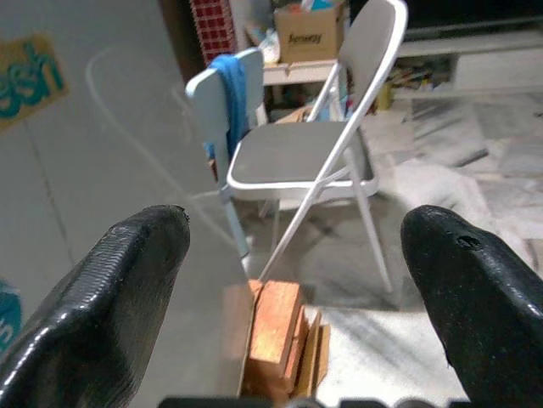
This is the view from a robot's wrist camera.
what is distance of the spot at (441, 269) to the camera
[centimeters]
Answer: 8.2
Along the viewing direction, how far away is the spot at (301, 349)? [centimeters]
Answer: 86.6
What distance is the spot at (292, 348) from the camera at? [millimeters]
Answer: 804
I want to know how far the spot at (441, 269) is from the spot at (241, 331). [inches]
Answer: 26.7
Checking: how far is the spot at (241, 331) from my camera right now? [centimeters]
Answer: 70.6
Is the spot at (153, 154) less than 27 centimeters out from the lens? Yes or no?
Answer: No.
